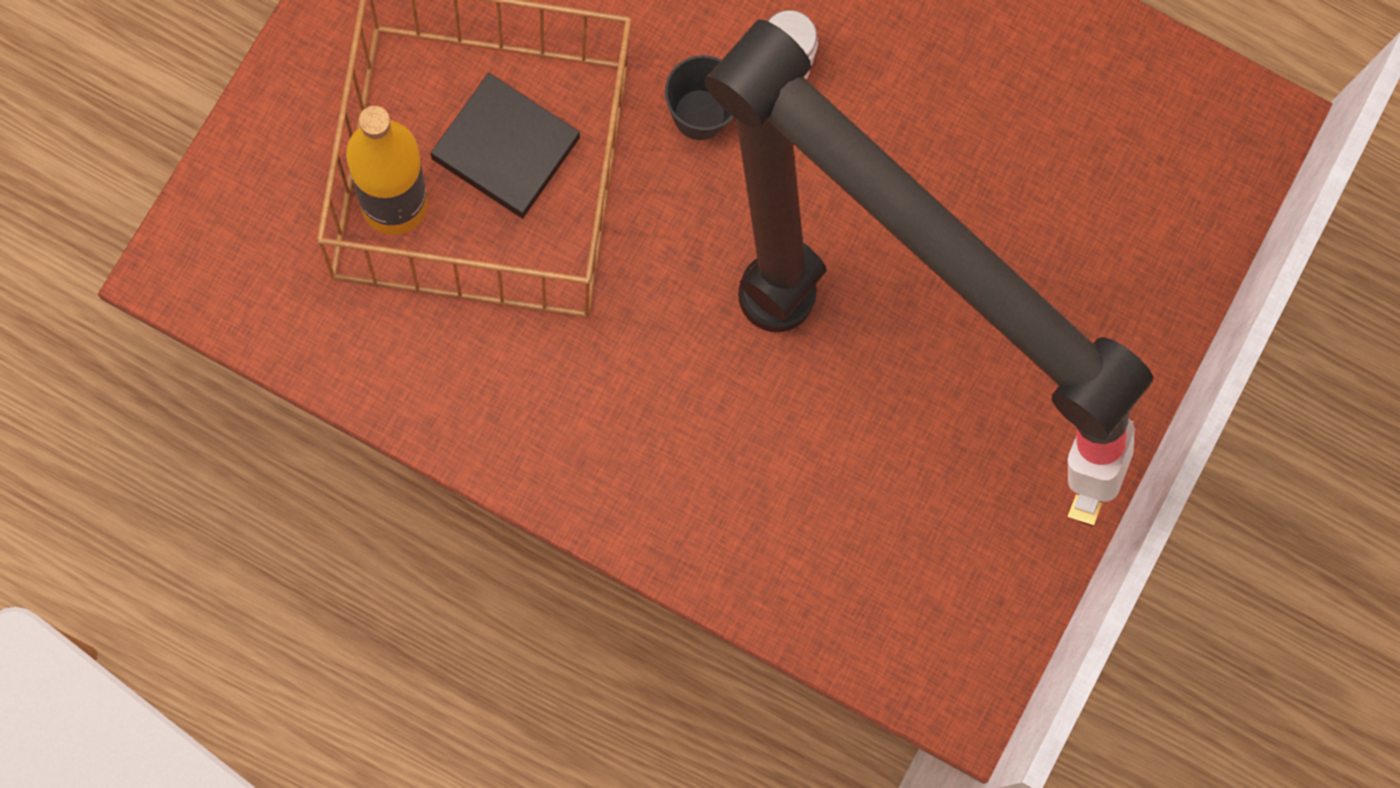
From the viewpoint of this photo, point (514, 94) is 9.0 feet away.
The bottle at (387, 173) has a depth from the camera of 8.3 feet.
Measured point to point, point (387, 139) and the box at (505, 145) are 0.9 feet apart.
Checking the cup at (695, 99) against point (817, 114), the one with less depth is point (817, 114).
